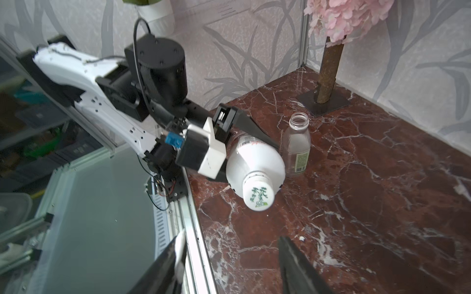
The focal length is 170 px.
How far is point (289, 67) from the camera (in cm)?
88.2
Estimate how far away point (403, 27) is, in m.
0.473
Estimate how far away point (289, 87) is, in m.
0.753
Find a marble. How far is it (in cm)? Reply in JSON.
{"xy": [376, 205], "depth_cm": 40.4}
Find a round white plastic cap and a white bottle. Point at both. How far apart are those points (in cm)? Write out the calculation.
Round white plastic cap: pixel (259, 195), depth ≈ 15.4 cm
White bottle: pixel (255, 165), depth ≈ 18.5 cm
Difference across the image ≈ 2.2 cm
Depth difference = 18.5 - 15.4 = 3.1 cm
Distance = √(difference across the image² + depth difference²) = √(2.2² + 3.1²) = 3.8 cm
